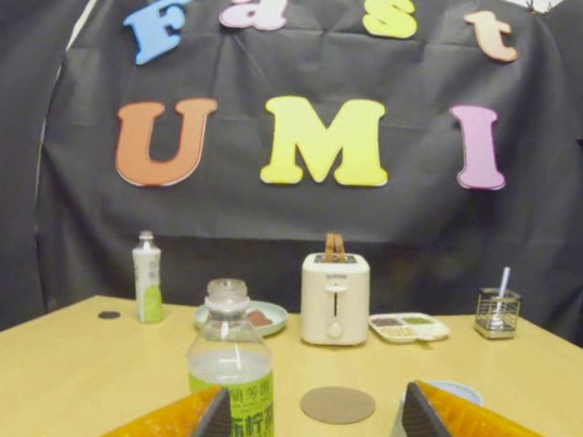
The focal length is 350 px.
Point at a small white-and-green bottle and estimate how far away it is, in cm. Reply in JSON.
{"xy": [147, 278], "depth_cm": 66.6}
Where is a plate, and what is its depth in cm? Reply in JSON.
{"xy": [264, 317], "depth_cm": 73.4}
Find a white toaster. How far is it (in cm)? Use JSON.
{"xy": [335, 298], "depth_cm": 59.5}
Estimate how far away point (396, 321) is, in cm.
71.8
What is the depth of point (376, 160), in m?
0.92
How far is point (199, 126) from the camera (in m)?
0.89
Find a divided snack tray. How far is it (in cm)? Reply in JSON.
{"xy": [410, 327], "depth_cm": 68.3}
